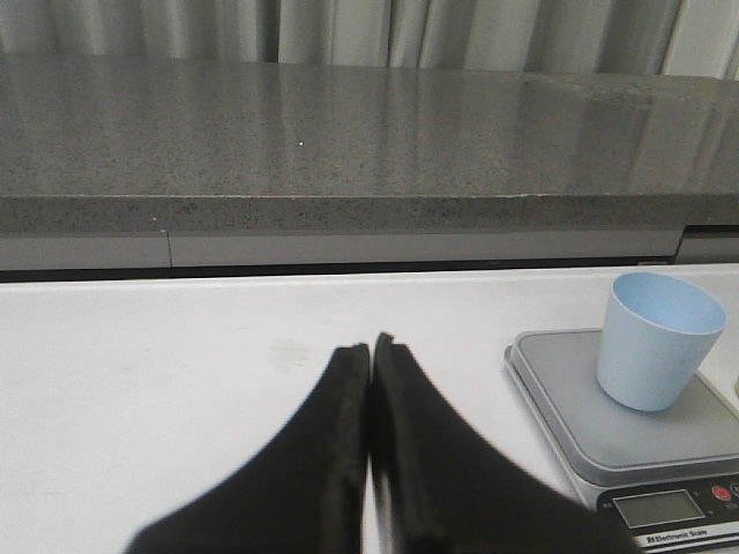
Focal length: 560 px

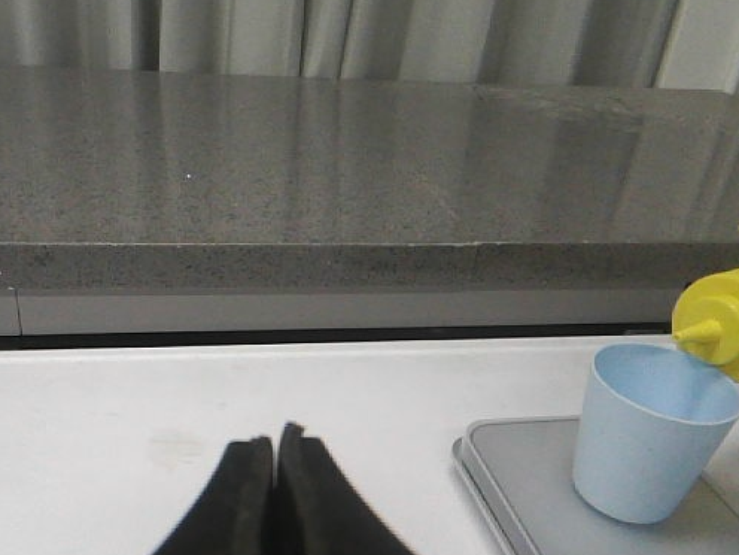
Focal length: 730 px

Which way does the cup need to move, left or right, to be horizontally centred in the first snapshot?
left

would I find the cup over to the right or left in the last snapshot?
right

